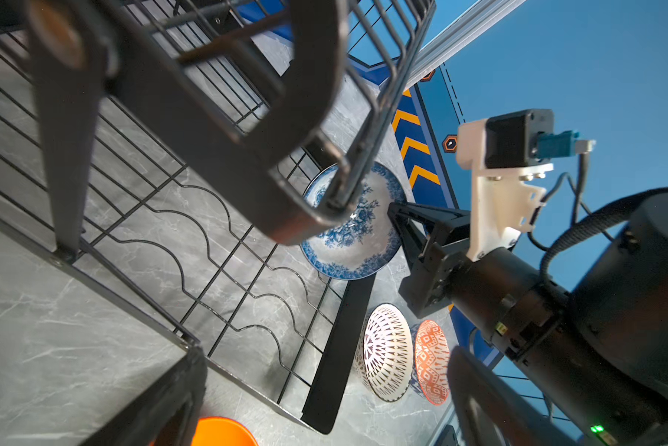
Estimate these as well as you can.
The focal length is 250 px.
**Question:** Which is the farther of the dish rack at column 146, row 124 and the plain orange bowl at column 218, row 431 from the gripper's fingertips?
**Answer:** The plain orange bowl.

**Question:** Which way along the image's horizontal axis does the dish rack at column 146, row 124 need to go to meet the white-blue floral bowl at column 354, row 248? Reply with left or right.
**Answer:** Right.

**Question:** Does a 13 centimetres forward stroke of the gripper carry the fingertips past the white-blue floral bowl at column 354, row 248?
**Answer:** No.

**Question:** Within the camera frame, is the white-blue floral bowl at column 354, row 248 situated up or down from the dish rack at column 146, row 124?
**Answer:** Down.

